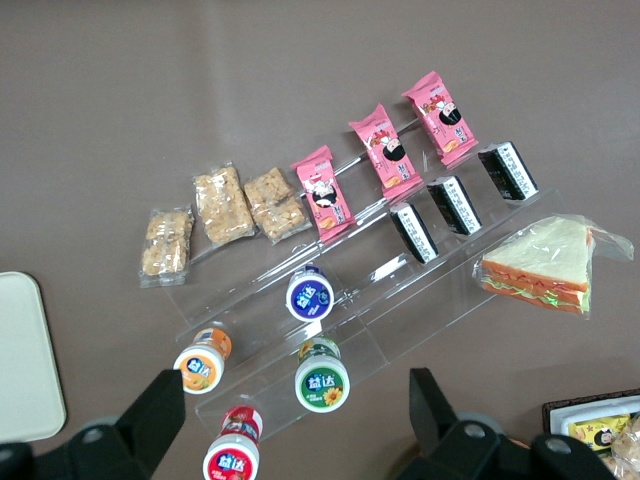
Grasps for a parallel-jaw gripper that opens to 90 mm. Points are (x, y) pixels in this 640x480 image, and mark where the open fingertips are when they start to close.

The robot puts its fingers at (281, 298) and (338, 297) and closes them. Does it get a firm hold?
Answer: Yes

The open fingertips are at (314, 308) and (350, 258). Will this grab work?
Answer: No

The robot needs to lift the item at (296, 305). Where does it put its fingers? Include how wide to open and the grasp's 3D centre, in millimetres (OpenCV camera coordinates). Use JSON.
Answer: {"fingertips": [[279, 295], [340, 291]], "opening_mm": 74, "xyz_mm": [-18, 65, 470]}

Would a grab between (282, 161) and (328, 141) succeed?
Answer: No

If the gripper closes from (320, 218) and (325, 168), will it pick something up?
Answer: No

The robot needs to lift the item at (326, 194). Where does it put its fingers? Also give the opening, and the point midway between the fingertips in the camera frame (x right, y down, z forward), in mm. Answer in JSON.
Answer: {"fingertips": [[302, 206], [345, 189]], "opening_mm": 68, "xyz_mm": [0, -62, 563]}

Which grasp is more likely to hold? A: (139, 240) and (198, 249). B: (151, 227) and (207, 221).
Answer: A

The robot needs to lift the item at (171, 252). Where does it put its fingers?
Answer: [[138, 246], [196, 249]]

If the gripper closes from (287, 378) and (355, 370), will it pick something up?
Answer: Yes

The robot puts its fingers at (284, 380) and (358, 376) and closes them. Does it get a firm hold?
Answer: Yes

